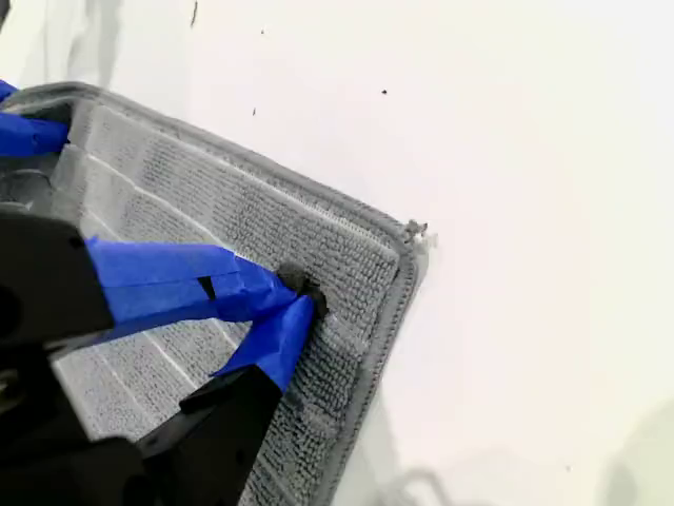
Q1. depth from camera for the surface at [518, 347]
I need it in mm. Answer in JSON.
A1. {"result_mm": 99}

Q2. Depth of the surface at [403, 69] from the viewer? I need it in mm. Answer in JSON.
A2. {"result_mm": 122}

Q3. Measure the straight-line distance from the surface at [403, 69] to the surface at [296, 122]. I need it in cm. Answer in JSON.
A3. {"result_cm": 4}

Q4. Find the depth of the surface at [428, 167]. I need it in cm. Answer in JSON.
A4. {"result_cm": 12}

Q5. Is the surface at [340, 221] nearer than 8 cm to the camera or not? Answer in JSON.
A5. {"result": false}

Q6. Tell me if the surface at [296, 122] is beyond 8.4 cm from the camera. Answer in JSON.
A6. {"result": true}

